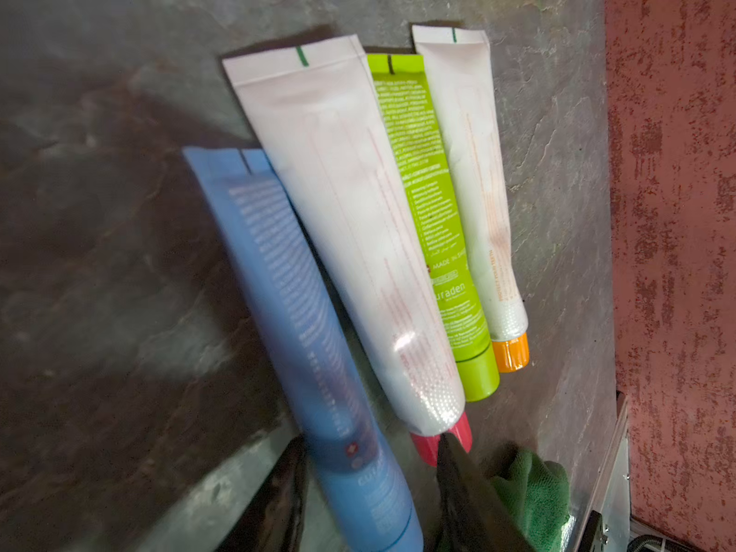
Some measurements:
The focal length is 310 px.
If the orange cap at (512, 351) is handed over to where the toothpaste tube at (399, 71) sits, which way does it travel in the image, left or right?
Left.
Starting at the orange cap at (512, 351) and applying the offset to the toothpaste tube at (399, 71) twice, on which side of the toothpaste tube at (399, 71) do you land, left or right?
Left.
